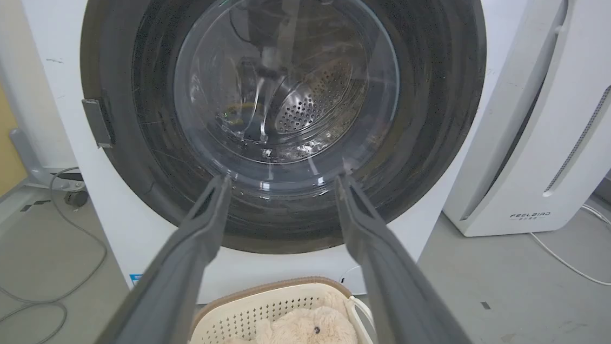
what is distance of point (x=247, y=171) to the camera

about 43.5 cm

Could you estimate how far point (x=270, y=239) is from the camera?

about 44.3 cm

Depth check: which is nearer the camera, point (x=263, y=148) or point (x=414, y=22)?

point (x=414, y=22)

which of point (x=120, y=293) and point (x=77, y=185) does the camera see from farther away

point (x=77, y=185)

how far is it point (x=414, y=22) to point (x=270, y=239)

about 37.1 cm

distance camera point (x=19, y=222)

about 75.9 cm

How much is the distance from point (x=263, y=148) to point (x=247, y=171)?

about 4.8 cm

